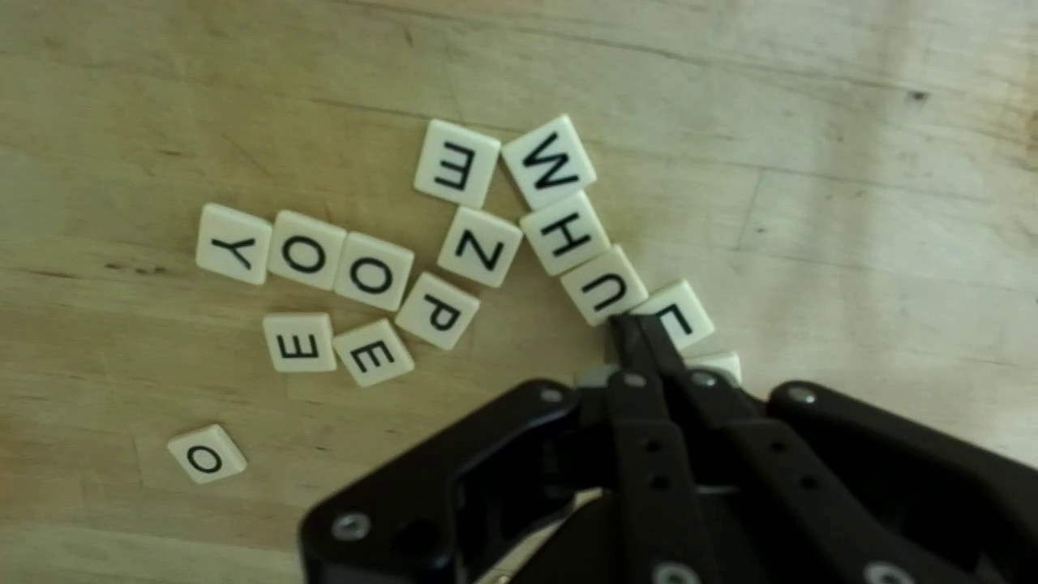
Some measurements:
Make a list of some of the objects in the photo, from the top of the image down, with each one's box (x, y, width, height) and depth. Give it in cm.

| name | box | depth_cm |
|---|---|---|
| white letter tile | [501, 114, 96, 96] | 14.9 |
| white letter tile | [414, 119, 87, 89] | 15.1 |
| white letter tile | [519, 191, 92, 85] | 15.8 |
| white letter tile | [195, 203, 77, 82] | 16.1 |
| white letter tile | [437, 207, 86, 80] | 16.0 |
| white letter tile | [268, 210, 78, 80] | 16.2 |
| white letter tile | [333, 232, 81, 79] | 16.4 |
| white letter tile | [560, 245, 88, 81] | 16.4 |
| white letter tile | [395, 273, 85, 77] | 16.9 |
| white letter tile | [263, 313, 74, 59] | 17.4 |
| white letter tile | [332, 318, 82, 69] | 17.6 |
| white letter tile | [168, 424, 79, 60] | 19.5 |

